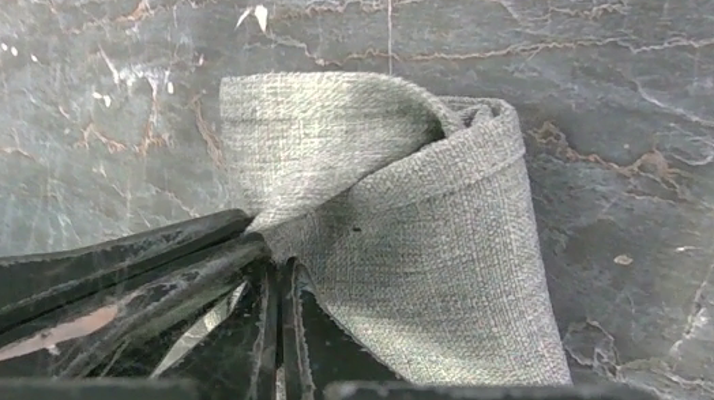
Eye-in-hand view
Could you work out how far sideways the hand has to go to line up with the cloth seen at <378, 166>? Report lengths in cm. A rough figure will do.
right by 2 centimetres
